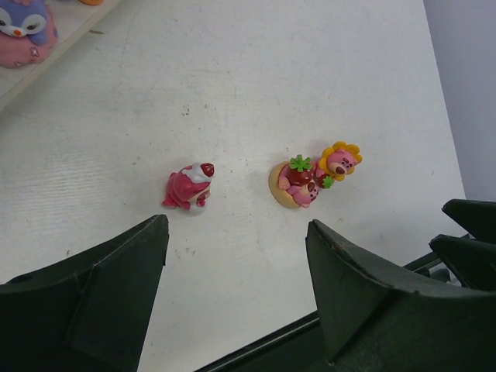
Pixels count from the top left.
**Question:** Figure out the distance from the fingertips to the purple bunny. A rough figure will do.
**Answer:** Roughly 0.16 m

